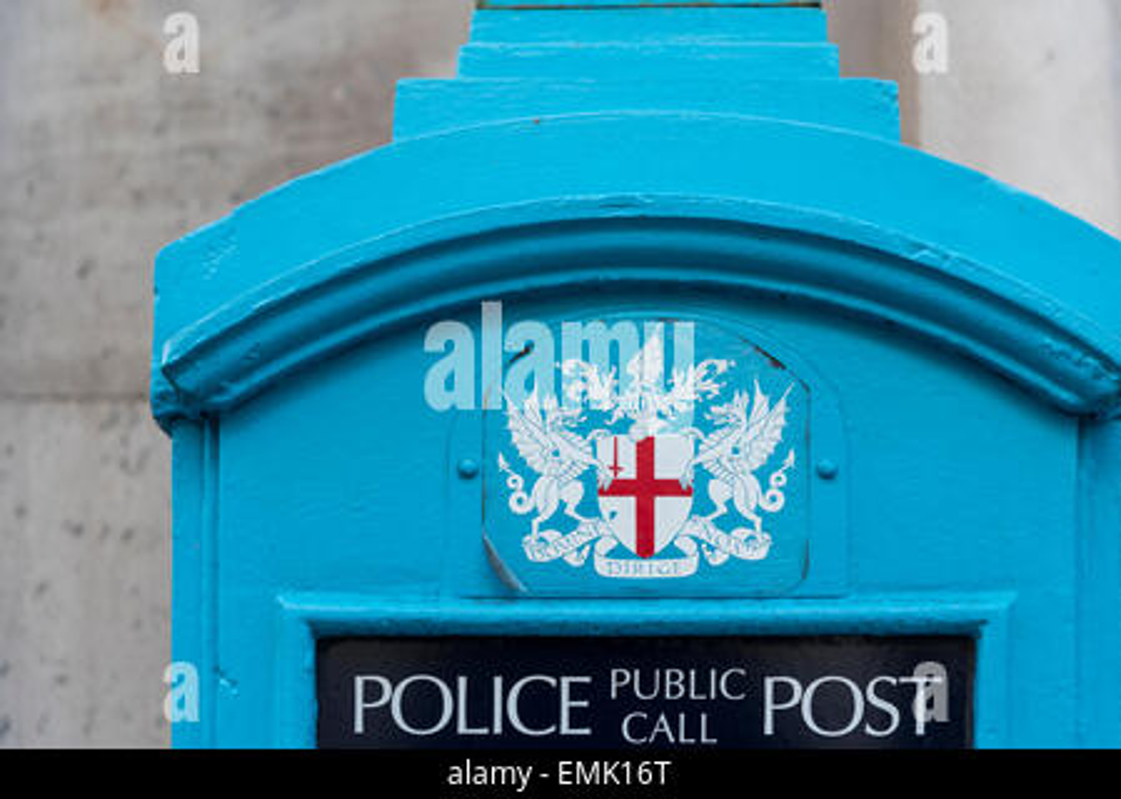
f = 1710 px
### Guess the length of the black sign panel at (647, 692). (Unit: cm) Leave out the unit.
28.5

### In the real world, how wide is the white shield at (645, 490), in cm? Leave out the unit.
4.0

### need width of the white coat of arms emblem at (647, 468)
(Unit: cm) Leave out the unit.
12.4

